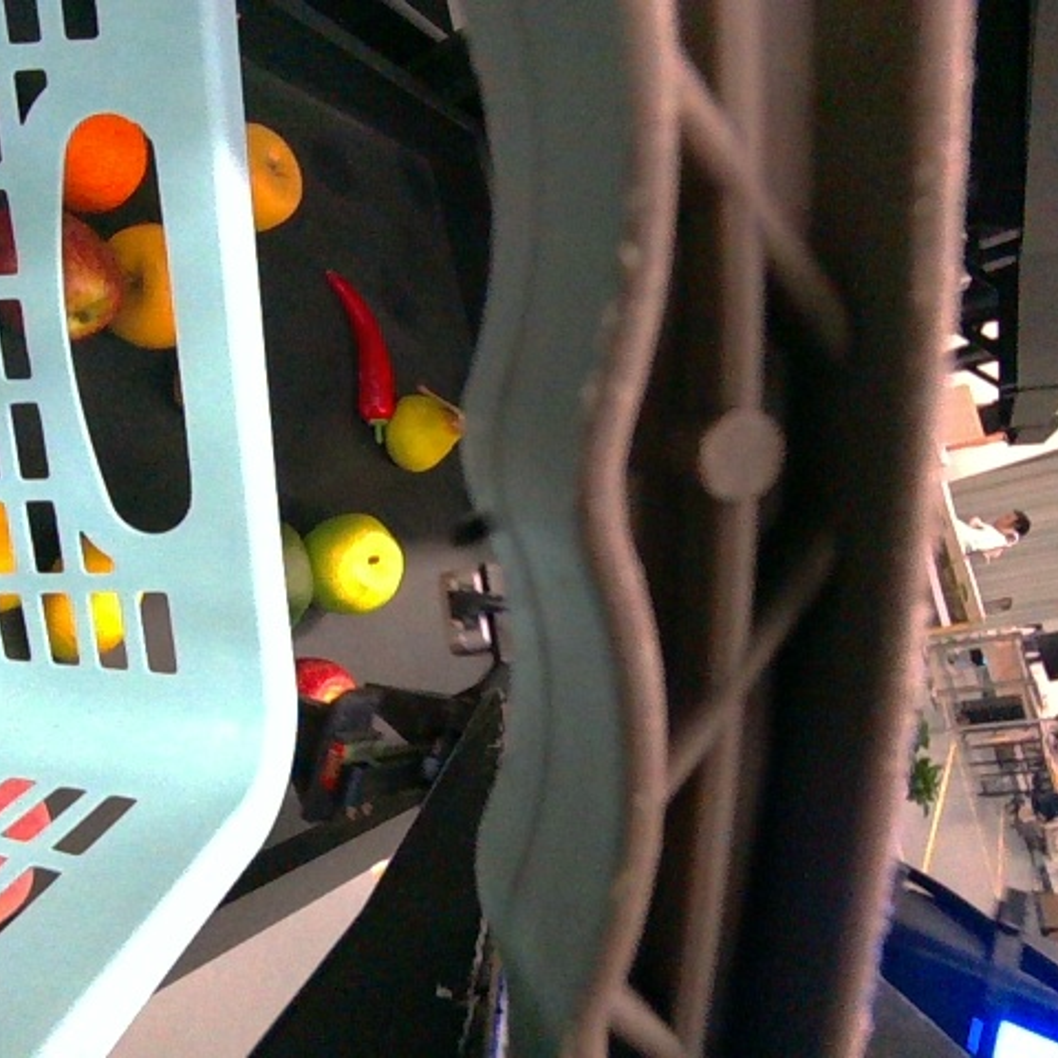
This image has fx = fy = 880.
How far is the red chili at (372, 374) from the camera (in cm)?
80.4
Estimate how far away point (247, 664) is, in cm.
22.4
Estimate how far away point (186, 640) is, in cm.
22.9
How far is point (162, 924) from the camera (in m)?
0.186
